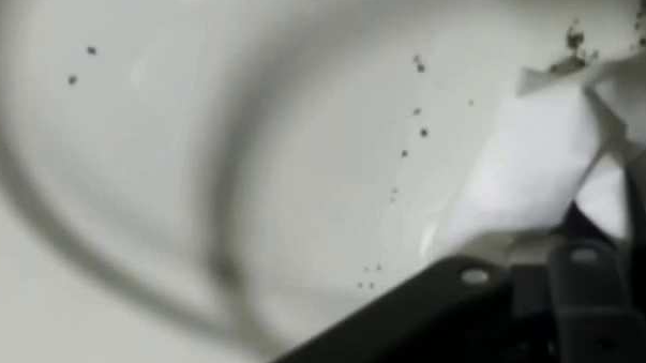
<question>Where along the depth axis is the spot at pixel (160, 201), counting from the camera, in centimeters? Round it. Say it as you would aloud.</question>
<answer>sixteen centimetres</answer>
<question>Find the distance between the spot at pixel (32, 319) and the camera. Give it in centimeters. Round it. Say it as you would aloud.</question>
<answer>seventeen centimetres</answer>
<question>Depth to the spot at pixel (56, 76), please. Give it in centimeters. Round it. Say it as you would aloud.</question>
<answer>fourteen centimetres</answer>
<question>So how far away from us is the spot at pixel (360, 46) in this picture, in centimeters? Round it. Say it as you would aloud.</question>
<answer>fourteen centimetres</answer>
<question>Give me the depth of the spot at pixel (407, 236). Give it in centimeters. Round it. Say it as you would aloud.</question>
<answer>sixteen centimetres</answer>
<question>How far does the spot at pixel (534, 182) sit from the spot at pixel (19, 109), in centimeters? Round it. Say it as you would aloud.</question>
<answer>nine centimetres</answer>
